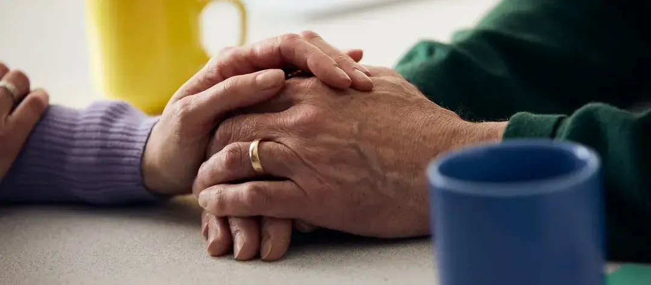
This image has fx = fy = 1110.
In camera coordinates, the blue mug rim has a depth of 531 mm.
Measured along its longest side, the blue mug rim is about 83 mm.
